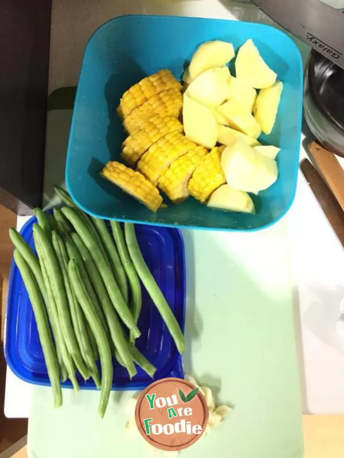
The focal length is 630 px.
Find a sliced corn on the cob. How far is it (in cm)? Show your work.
Pixel: (147, 90)
Opposite edges: (117, 111), (172, 75)
Span in the image = sqrt((172 - 117)^2 + (111 - 75)^2) = 66 px
Actual span: about 5.2 cm
Depth = focal length * actual span / span in the image = 630 * 5.2 / 66 = 49.6 cm
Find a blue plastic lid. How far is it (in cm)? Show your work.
Pixel: (149, 320)
Opposite edges: (4, 351), (183, 289)
Span in the image = sqrt((183 - 4)^2 + (351 - 289)^2) = 189 px
Actual span: about 15.8 cm
Depth = focal length * actual span / span in the image = 630 * 15.8 / 189 = 52.7 cm
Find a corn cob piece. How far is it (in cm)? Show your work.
Pixel: (148, 137)
Opposite edges: (121, 156), (176, 118)
Span in the image = sqrt((176 - 121)^2 + (156 - 118)^2) = 67 px
Actual span: about 5.3 cm
Depth = focal length * actual span / span in the image = 630 * 5.3 / 67 = 49.8 cm
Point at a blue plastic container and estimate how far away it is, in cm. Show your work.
Pixel: (145, 58)
Opposite edges: (74, 113), (300, 115)
Span in the image = sqrt((300 - 74)^2 + (115 - 113)^2) = 226 px
Actual span: about 17.8 cm
Depth = focal length * actual span / span in the image = 630 * 17.8 / 226 = 49.6 cm
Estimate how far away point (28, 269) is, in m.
0.508
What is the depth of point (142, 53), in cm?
51.6
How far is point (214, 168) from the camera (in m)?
0.488
